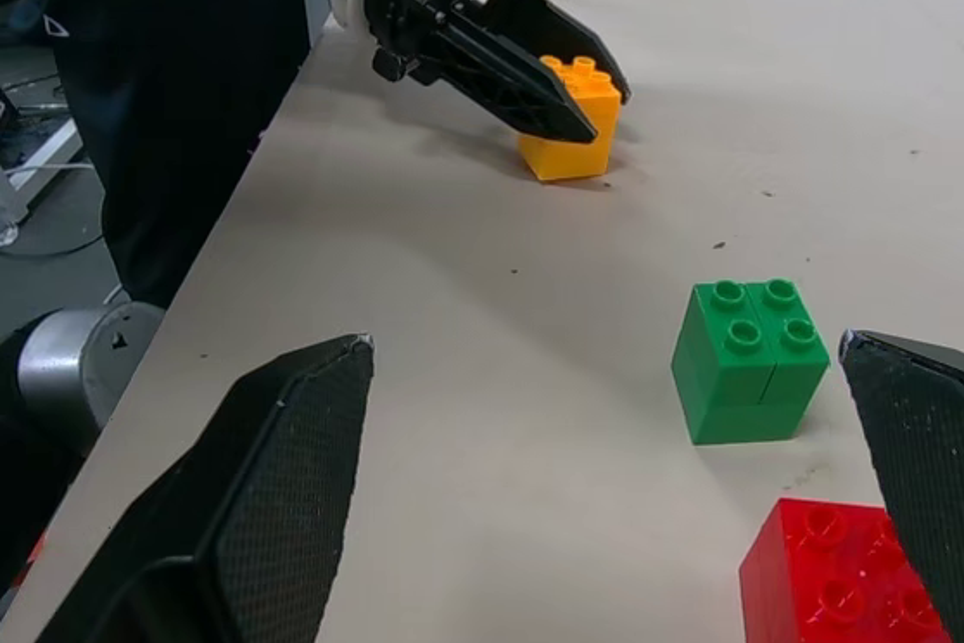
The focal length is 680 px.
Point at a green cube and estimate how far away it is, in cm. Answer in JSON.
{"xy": [750, 358], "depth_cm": 15.3}
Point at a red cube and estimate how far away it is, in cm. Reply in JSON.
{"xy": [842, 621], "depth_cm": 10.2}
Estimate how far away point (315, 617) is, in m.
0.073
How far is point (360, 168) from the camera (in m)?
0.245
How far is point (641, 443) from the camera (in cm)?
17.1
